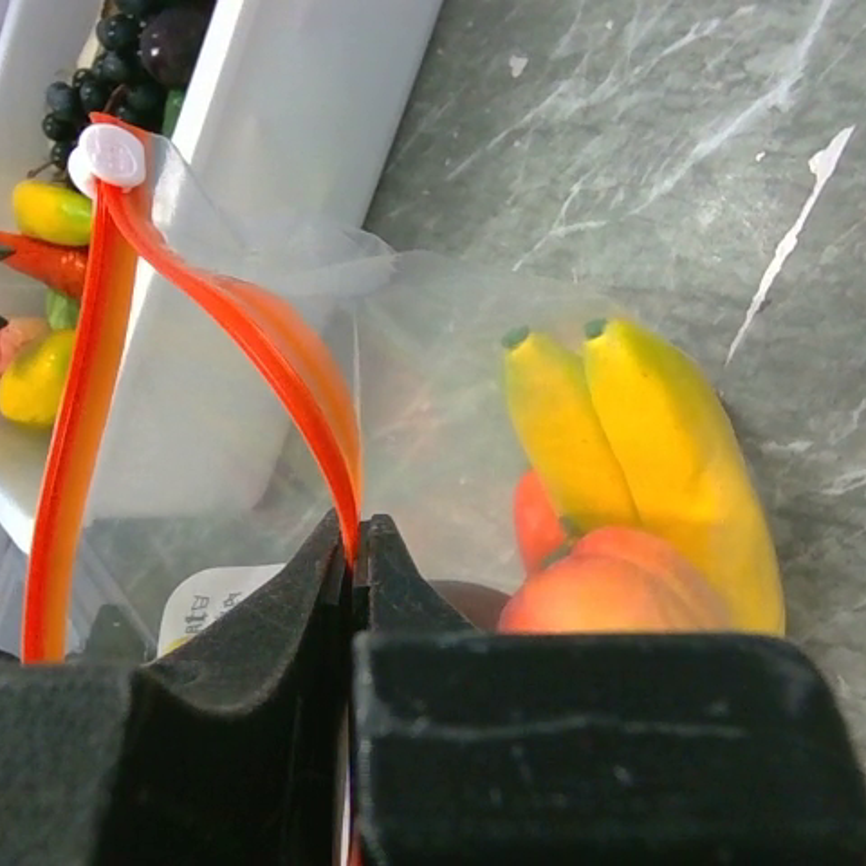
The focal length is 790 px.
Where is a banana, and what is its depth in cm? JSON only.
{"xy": [552, 415], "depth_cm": 26.6}
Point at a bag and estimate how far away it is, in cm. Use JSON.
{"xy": [367, 356], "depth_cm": 44.6}
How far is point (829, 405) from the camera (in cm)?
29.2
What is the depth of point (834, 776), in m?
0.033
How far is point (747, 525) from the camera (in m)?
0.249
